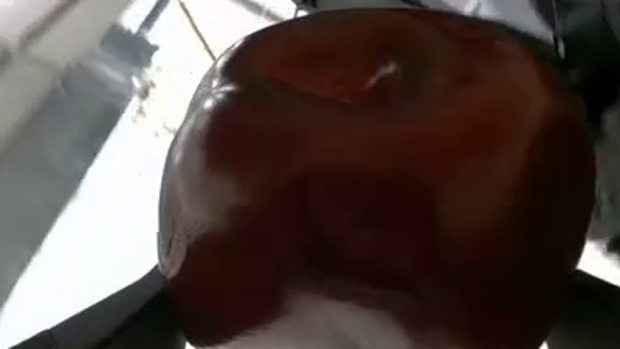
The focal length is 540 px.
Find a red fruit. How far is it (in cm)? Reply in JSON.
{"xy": [377, 201], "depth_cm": 7.2}
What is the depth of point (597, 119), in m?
0.261
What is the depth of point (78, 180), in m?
2.127
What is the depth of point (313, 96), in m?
0.080
